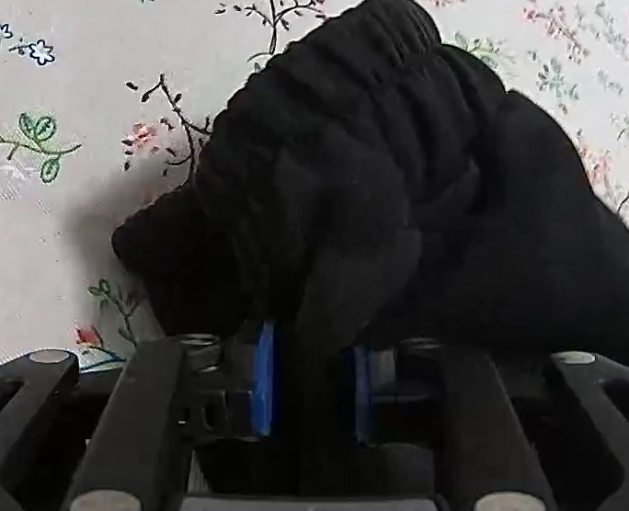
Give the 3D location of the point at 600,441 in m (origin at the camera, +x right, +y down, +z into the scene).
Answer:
(0.033, 0.023, 0.074)

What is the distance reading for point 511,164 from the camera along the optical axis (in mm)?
152

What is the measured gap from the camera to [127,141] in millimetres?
200

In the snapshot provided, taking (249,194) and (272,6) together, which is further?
(272,6)

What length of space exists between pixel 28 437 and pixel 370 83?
102 millimetres

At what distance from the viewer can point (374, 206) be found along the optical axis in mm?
139

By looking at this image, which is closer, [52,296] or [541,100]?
[52,296]

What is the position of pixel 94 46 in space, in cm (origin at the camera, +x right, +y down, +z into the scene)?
(-7.1, -6.6, 20.5)

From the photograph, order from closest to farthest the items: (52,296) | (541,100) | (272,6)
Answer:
(52,296) → (272,6) → (541,100)

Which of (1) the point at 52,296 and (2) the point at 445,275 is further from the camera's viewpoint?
(1) the point at 52,296

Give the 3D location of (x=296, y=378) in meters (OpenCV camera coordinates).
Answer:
(-0.004, 0.025, 0.136)

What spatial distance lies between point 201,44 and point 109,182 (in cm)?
7.0

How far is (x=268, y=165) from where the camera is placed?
13.9 cm

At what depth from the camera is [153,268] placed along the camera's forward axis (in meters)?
0.182

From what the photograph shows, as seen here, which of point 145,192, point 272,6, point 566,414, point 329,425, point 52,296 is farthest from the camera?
point 272,6

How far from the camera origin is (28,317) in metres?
0.165

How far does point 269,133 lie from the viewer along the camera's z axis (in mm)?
141

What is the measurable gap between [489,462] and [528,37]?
345 mm

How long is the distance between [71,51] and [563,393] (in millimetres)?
177

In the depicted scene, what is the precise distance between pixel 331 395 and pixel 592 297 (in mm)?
74

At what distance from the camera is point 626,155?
1.236ft

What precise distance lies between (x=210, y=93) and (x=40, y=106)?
6.1 centimetres

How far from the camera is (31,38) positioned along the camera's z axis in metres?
0.192
